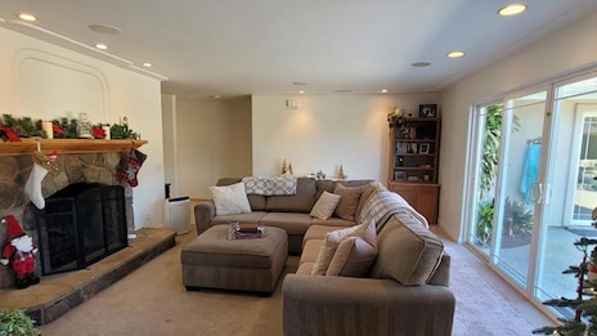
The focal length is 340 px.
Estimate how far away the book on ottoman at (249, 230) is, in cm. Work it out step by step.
Edges: (229, 231), (265, 232)
True size ≈ 35.5 cm
Size in the image = √((265 - 229)² + (232 - 231)²) = 36 px
Depth = focal length × true size / size in the image = 340 × 35.5 / 36 = 335.3 cm
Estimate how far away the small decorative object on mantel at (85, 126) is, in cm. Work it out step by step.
Edges: (84, 112), (85, 138)
True size ≈ 26.9 cm
Size in the image = √((85 - 84)² + (138 - 112)²) = 26 px
Depth = focal length × true size / size in the image = 340 × 26.9 / 26 = 351.8 cm
